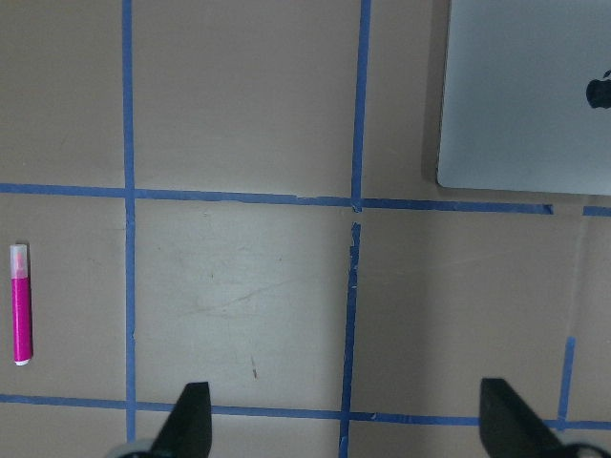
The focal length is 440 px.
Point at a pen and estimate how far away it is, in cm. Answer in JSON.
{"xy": [19, 303], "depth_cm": 47.7}
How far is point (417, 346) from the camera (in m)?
0.48
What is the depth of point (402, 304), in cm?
48.0
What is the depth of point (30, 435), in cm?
50.8
